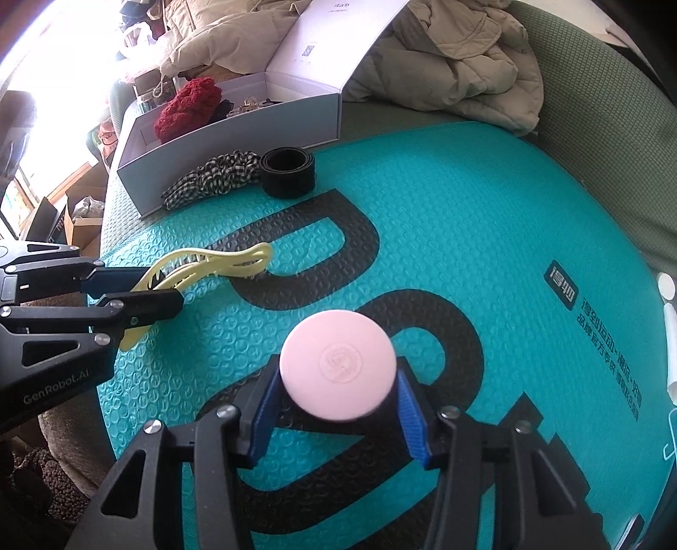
Query: How far would I have to move to get from pixel (524,343) to pixel (525,423) in a straight line in mm? Format: JSON
Result: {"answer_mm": 94}
Query: Straight-line distance, pixel (446,336) to pixel (230,332) in mm? Format: JSON
Result: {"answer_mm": 124}
Query: What depth does the camera see pixel (230,332) at in mm? Format: JSON
Result: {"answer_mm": 137}
